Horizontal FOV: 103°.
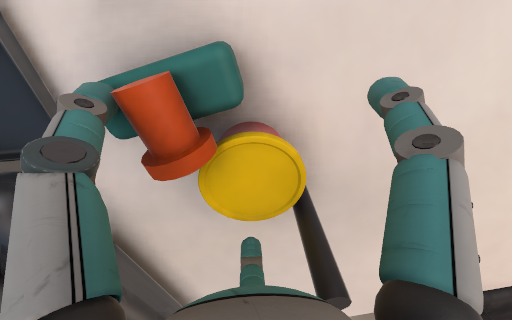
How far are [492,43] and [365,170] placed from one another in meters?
0.15

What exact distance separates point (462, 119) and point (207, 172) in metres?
0.27

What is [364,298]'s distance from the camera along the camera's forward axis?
1.416 ft

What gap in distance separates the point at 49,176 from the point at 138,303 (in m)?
0.31

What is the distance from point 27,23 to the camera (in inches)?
6.13

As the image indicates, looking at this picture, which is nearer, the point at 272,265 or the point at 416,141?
the point at 416,141

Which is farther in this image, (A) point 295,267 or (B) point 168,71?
(A) point 295,267

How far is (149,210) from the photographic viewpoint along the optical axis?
266 millimetres

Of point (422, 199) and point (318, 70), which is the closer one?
point (422, 199)

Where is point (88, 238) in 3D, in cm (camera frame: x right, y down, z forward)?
(-4.9, 2.3, 6.0)

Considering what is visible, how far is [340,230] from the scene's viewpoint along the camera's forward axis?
30.7 cm

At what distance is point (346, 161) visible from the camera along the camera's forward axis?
0.785 ft

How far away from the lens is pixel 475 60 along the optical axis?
186mm

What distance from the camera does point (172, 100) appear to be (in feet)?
0.40

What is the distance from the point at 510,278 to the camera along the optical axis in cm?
41.5

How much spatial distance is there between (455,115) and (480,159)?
84mm

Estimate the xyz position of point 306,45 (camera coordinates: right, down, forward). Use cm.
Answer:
(4.2, -9.6, 17.3)

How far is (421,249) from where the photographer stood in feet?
0.19

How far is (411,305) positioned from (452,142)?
0.06 m

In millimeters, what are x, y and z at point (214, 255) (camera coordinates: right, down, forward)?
(-65, 151, 325)

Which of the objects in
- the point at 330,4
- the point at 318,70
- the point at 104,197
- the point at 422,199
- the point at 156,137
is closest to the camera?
the point at 422,199

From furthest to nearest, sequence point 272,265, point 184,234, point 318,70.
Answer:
point 272,265, point 184,234, point 318,70

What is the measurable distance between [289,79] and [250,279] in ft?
0.57
